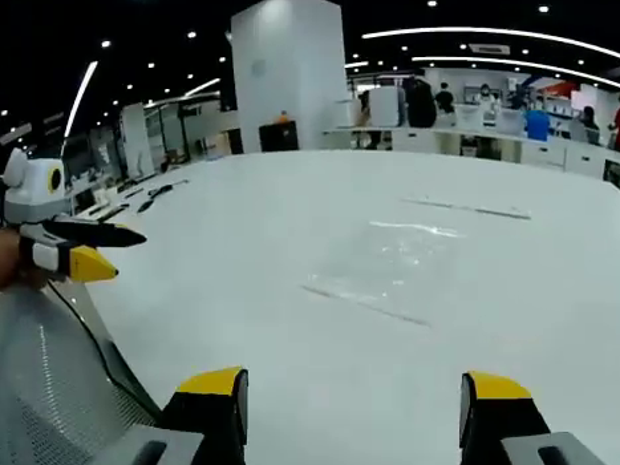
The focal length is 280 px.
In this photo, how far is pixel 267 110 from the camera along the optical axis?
3114 millimetres

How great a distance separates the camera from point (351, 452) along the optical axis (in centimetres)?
15.2

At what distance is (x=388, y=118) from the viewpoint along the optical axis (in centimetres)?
253.5

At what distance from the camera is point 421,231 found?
44.2 centimetres

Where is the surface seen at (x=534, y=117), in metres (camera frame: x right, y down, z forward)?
(1.939, -1.068, 1.739)

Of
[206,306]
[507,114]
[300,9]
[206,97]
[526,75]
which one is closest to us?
[206,306]

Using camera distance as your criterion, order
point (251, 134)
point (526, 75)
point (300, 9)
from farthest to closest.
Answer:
1. point (526, 75)
2. point (251, 134)
3. point (300, 9)

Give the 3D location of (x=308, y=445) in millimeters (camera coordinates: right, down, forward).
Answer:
(-7, 155, 162)

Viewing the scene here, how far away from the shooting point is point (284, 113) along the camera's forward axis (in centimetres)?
295.2

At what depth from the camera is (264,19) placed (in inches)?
104.12

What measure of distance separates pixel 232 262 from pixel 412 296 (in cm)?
27.9

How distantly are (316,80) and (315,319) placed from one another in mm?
3277

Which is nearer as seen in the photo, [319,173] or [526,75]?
[319,173]

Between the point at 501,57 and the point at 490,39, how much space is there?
59.2cm

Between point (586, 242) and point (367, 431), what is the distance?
485 millimetres

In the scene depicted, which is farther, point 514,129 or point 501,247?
point 514,129

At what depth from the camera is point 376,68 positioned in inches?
217.08

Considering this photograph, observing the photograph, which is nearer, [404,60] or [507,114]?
[507,114]

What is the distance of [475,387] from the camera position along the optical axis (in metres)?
0.074

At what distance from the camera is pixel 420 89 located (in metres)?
2.354

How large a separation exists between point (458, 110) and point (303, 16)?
6.888 ft

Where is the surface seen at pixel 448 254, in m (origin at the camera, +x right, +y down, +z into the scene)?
(0.196, 0.031, 0.365)

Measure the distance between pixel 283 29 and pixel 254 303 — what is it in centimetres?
331.3
